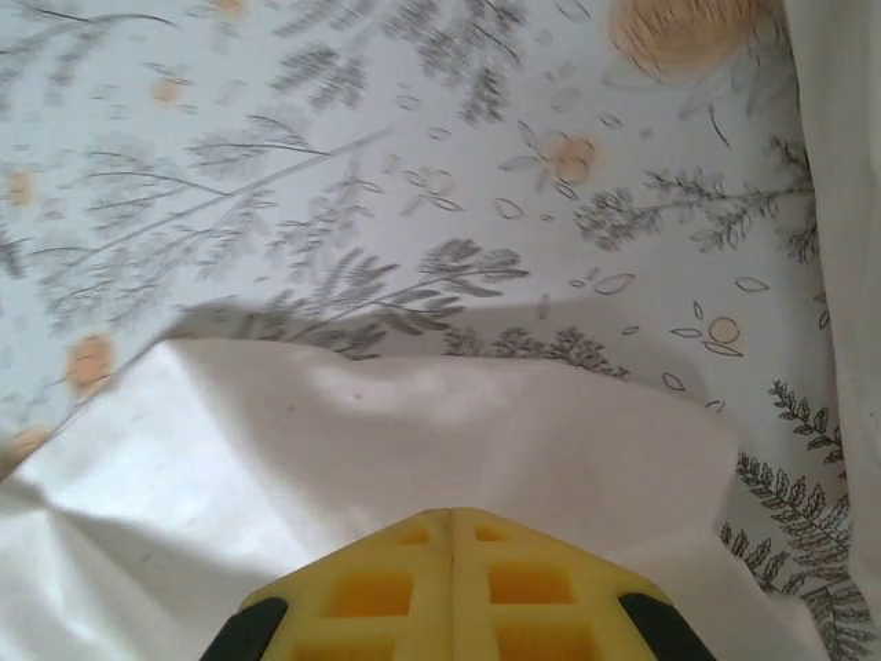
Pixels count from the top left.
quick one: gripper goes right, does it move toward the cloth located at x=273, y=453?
No.
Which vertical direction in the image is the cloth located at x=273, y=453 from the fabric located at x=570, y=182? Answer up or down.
down
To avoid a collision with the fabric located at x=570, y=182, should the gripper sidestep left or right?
left
